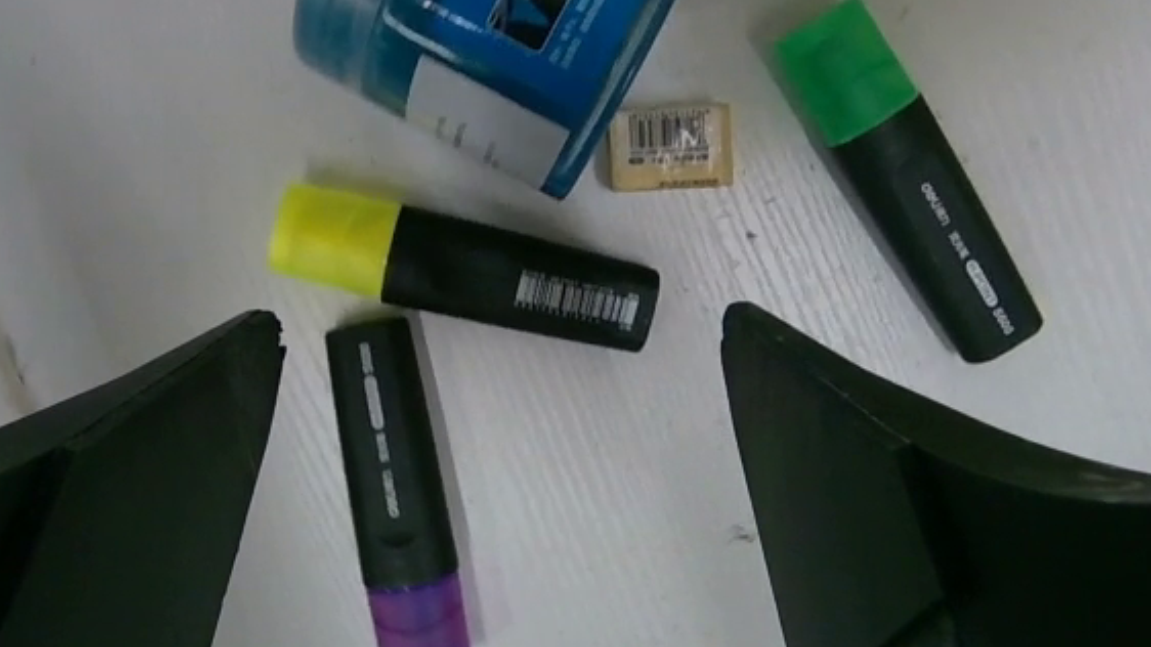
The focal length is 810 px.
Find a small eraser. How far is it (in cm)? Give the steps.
Location: (668, 146)
Edges: (662, 103), (667, 189)
Size in pixels = √((667 - 662)² + (189 - 103)²) = 86 px
True size ≈ 2.3 cm
Distance = focal length × true size / size in pixels = 810 × 2.3 / 86 = 21.7 cm
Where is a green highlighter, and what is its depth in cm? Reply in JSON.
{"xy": [904, 183], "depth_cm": 20.9}
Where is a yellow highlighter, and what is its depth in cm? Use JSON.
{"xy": [463, 275], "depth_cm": 21.5}
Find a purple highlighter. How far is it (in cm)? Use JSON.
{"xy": [400, 500], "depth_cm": 22.0}
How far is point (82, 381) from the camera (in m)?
0.23
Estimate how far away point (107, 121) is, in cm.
22.9
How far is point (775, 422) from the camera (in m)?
0.12
